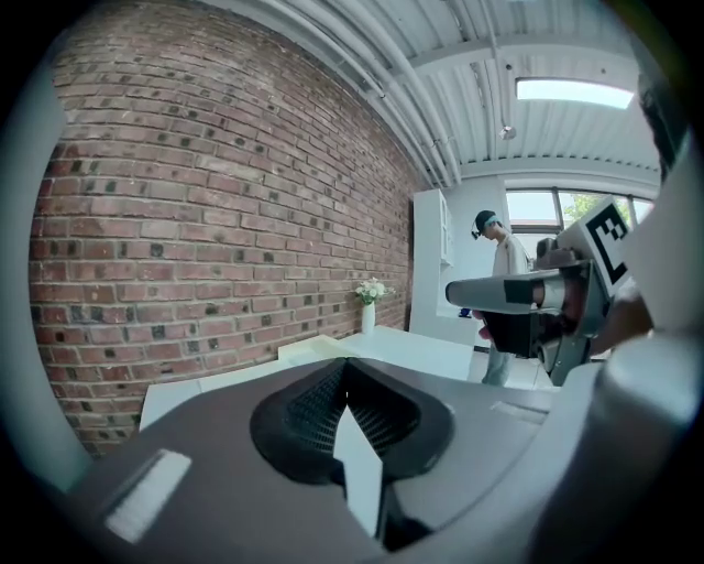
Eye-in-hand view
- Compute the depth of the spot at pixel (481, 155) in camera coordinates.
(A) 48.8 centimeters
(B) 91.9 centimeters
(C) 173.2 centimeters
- (C) 173.2 centimeters
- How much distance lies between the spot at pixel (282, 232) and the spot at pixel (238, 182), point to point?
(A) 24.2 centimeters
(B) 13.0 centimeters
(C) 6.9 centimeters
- (A) 24.2 centimeters
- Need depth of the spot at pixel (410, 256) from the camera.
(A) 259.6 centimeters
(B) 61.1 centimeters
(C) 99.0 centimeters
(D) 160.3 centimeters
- (D) 160.3 centimeters
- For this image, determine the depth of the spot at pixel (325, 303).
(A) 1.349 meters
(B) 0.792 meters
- (B) 0.792 meters
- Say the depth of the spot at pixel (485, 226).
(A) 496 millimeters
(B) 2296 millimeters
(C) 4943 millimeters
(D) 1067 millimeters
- (D) 1067 millimeters
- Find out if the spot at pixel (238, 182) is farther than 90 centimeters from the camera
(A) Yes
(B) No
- (B) No
